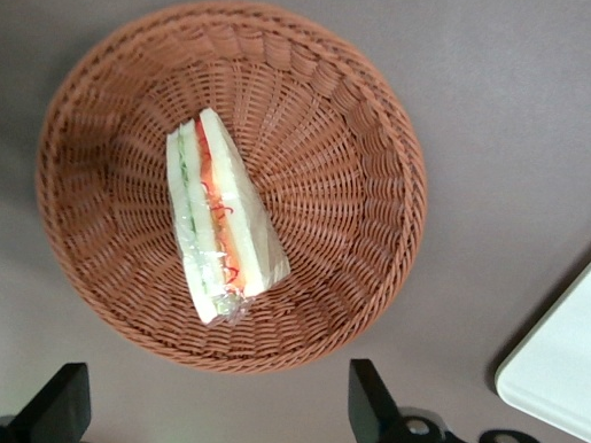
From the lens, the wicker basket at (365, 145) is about 342 millimetres away.
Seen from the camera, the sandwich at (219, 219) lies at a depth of 291 millimetres.
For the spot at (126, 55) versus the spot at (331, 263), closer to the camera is the spot at (126, 55).
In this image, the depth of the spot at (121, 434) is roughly 485 millimetres.
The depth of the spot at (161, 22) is 283 millimetres.
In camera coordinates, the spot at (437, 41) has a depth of 337 millimetres.
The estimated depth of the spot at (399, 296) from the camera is 417 millimetres.
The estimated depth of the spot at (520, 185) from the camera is 377 millimetres.
